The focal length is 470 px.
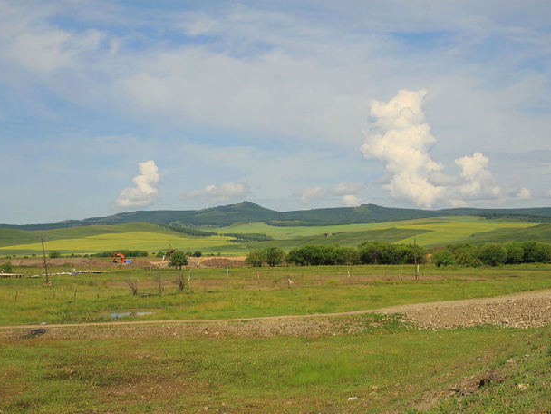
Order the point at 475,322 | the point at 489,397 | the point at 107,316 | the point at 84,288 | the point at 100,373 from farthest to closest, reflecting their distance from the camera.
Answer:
the point at 84,288 → the point at 107,316 → the point at 475,322 → the point at 100,373 → the point at 489,397

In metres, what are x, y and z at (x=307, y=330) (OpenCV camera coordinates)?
(2.15, 8.29, 31.39)

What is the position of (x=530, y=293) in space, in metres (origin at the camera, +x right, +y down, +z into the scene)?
(24.13, 8.21, 44.50)

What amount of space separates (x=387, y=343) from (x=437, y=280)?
1644 inches

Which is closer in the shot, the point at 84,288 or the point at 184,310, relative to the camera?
the point at 184,310

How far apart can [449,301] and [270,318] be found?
17116mm

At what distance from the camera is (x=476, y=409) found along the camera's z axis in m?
12.1

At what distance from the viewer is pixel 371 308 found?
132 feet

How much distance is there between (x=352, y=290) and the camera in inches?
2141

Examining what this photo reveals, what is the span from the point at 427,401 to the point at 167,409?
29.6 feet

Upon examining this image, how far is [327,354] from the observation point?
24359mm

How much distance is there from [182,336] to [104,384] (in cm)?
1044

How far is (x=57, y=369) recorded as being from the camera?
22.1 m

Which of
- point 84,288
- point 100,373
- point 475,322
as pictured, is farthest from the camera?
point 84,288

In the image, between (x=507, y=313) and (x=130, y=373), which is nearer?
(x=130, y=373)

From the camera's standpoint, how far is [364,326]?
32.4m

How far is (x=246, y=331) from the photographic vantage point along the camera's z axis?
31.1 metres

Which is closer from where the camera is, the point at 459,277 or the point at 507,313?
the point at 507,313

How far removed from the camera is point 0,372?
21.3 metres

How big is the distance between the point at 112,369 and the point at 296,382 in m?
8.98

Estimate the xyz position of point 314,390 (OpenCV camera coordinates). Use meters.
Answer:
(1.63, 7.61, 19.43)

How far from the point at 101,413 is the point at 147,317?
22.1m

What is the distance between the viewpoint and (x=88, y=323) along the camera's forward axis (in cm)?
3540
